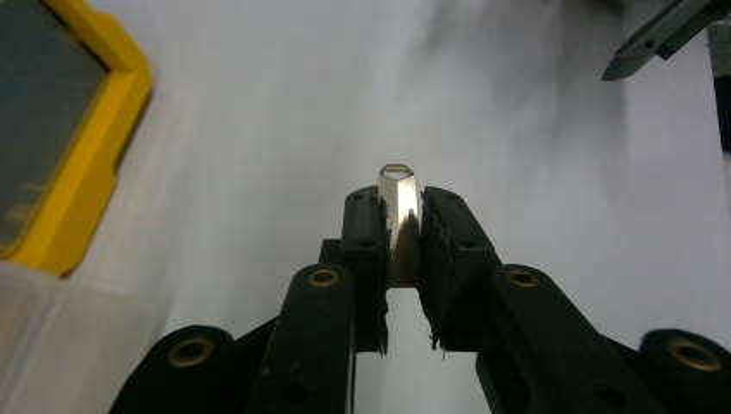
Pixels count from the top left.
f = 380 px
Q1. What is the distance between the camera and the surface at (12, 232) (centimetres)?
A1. ~17.5 centimeters

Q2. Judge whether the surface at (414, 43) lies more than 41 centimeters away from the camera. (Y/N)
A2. N

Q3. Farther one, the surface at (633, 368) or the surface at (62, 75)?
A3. the surface at (62, 75)

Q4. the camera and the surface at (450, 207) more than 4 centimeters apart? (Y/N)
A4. Y

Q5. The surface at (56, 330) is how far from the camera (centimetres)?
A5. ~19.0 centimeters

